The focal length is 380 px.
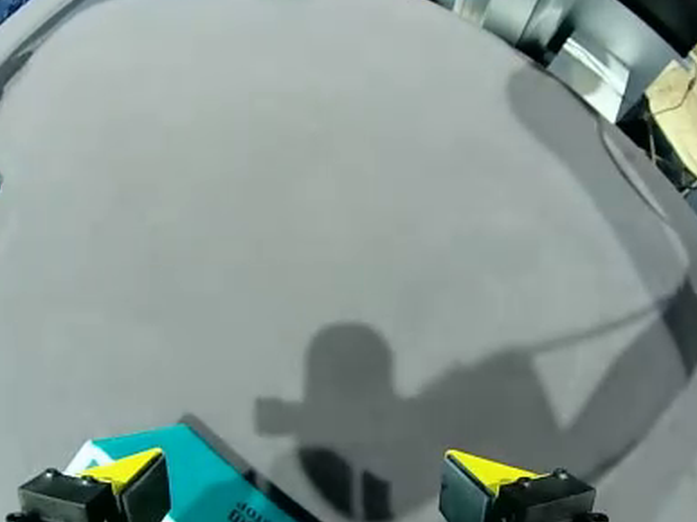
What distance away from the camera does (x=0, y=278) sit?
1.000 feet

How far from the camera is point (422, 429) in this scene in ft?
0.94

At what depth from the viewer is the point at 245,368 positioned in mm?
295

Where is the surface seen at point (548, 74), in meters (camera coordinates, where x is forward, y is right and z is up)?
(0.442, 0.283, 0.275)

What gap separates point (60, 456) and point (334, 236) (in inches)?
13.44

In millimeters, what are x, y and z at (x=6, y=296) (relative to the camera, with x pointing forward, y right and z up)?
(299, -381, -20)

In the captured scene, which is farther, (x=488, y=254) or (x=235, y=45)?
(x=235, y=45)

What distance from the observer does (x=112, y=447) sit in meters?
0.15

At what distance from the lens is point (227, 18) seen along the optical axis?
44.3 cm

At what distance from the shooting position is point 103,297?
0.31 m

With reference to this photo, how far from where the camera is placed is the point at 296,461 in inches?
10.72

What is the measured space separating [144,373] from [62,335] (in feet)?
0.35

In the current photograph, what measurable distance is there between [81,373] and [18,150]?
1.136 feet

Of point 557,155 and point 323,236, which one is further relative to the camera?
point 557,155

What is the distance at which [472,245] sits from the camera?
34.3 cm

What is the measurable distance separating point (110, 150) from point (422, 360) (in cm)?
39.7

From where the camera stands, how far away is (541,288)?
0.33 meters

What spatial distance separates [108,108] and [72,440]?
1.262 ft

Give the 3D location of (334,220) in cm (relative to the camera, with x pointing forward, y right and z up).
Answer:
(34.3, -1.3, 3.7)

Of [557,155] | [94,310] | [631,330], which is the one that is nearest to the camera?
[94,310]

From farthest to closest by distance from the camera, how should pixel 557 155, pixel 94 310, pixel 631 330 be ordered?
1. pixel 557 155
2. pixel 631 330
3. pixel 94 310

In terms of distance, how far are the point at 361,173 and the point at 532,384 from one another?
0.827ft

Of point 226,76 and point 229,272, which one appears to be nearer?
point 229,272
